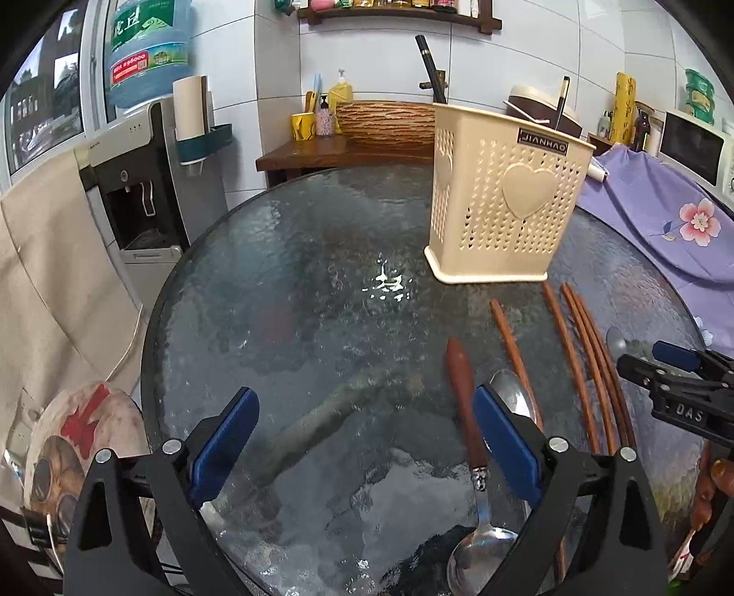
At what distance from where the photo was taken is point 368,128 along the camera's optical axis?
25.67 inches

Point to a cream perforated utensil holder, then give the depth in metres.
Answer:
[500,193], 0.191 metres

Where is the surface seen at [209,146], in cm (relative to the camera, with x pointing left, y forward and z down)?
(39.7, 54.3, -40.9)

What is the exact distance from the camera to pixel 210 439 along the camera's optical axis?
72 mm

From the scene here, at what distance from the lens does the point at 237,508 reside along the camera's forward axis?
11.3 centimetres

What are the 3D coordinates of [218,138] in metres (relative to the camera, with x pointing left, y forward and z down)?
(0.390, 0.565, -0.448)

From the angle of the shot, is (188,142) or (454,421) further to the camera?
(188,142)

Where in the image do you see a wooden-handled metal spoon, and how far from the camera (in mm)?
(473,440), 142 mm

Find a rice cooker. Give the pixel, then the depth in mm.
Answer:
(537,106), 630 mm

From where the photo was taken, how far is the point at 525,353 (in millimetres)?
194

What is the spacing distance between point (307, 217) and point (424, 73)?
95.5 centimetres

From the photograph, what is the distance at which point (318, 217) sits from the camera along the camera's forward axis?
1.177ft

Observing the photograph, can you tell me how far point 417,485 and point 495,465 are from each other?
48 mm

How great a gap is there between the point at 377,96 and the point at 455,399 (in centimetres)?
115.1

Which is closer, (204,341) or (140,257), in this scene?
(204,341)

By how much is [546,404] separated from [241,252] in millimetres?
332

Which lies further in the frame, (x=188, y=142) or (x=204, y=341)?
(x=188, y=142)

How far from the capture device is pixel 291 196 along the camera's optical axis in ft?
1.399

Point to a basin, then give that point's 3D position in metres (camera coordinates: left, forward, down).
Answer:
(381, 124), at (-0.039, 0.629, -0.486)

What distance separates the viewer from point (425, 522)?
0.112 meters

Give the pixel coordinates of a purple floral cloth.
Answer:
[665,216]

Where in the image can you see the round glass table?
(298, 275)

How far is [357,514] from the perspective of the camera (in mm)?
117
